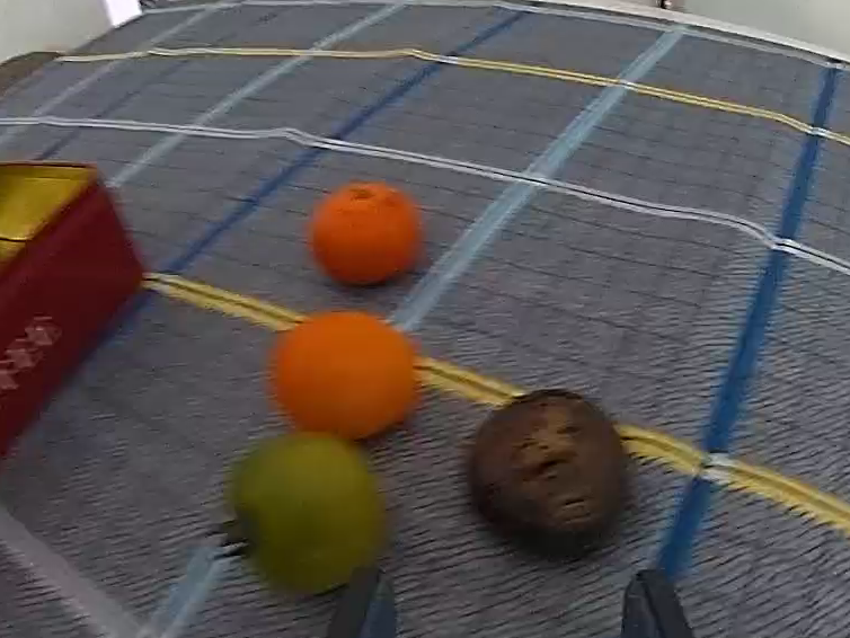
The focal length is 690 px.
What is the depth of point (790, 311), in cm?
21.1
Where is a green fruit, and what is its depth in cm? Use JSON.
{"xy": [308, 507], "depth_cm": 13.8}
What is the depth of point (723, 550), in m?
0.16
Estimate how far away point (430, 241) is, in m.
0.24
